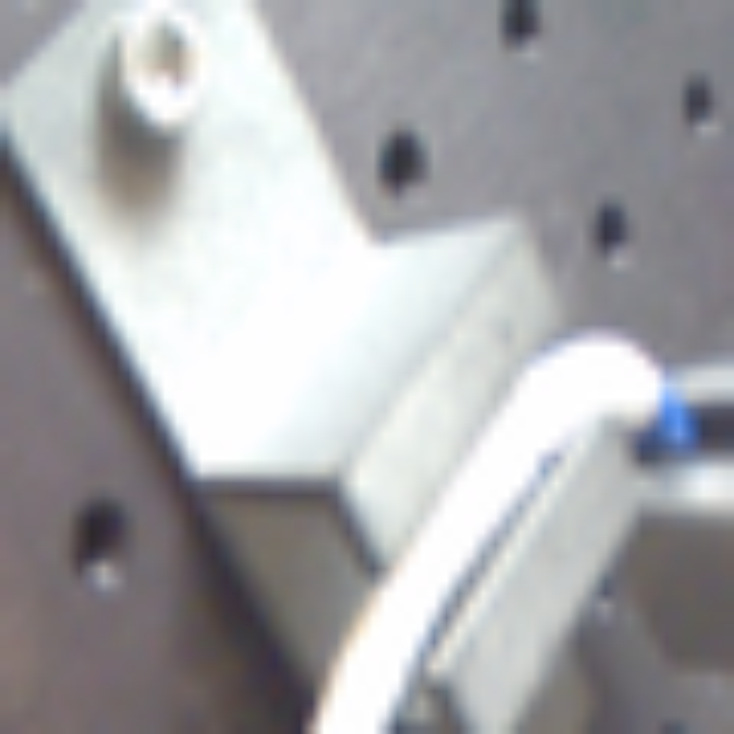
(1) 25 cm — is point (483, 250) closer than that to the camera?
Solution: yes
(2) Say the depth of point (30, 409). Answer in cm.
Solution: 12.0 cm
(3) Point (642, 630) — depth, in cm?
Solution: 16.9 cm
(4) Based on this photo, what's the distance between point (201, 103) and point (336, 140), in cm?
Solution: 2.1 cm
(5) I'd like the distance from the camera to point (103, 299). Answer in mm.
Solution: 121 mm
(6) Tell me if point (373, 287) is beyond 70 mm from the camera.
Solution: yes
